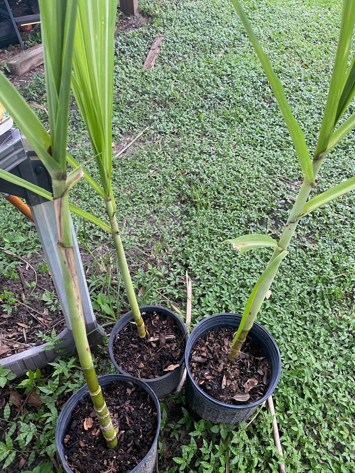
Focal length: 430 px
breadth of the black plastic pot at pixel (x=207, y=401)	23.3 centimetres
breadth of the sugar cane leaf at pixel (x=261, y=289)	2.8 centimetres
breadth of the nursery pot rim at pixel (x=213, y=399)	23.4 centimetres
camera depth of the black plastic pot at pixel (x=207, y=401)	100.9 centimetres
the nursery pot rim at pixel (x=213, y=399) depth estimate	99.2 centimetres
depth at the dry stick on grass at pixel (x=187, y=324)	129.0 centimetres
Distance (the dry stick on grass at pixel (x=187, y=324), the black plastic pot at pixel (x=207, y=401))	31.1 centimetres
